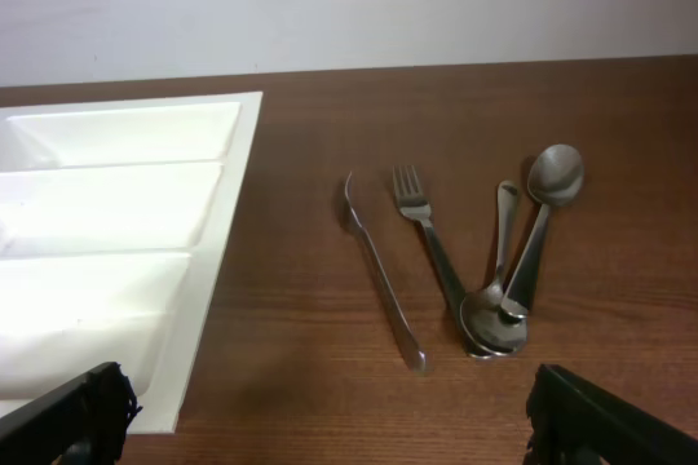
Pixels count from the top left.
Measuring sideways from the white tray @ (79, 194), which edge of the frame, right or left, could a ruler reach only in the longest distance? Right.
Sliding the white tray @ (79, 194) straight sideways out of the frame, which way is the shorter trip, right or left? Left.
